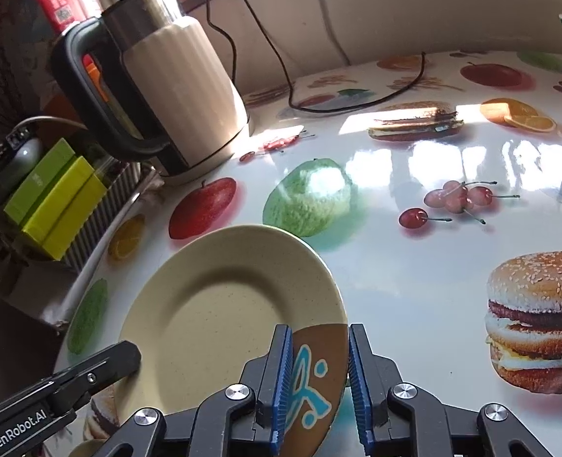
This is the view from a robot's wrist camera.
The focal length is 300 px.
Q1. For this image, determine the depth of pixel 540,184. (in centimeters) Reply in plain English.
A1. The distance from the camera to pixel 540,184 is 15.2 centimeters.

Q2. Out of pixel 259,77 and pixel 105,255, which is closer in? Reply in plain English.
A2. Comparing pixel 259,77 with pixel 105,255, the nearer to the camera is pixel 105,255.

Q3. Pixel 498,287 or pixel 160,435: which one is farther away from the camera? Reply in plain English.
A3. Given pixel 498,287 and pixel 160,435, the farther one from the lens is pixel 498,287.

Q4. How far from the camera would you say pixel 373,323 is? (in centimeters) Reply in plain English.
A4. The depth of pixel 373,323 is 14.8 centimeters.

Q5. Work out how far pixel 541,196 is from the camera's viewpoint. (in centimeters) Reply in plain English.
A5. The range from the camera to pixel 541,196 is 14.6 centimeters.

